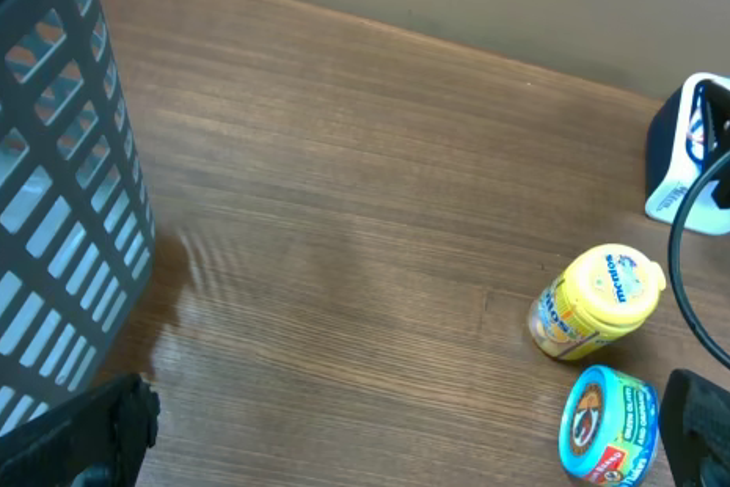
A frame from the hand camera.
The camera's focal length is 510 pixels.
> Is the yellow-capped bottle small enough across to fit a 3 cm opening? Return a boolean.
false
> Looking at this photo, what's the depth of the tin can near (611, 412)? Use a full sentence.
Along the camera's viewing axis, the tin can near (611, 412) is 30.9 cm out.
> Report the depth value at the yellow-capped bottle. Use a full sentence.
The distance between the camera and the yellow-capped bottle comes out to 32.2 cm.
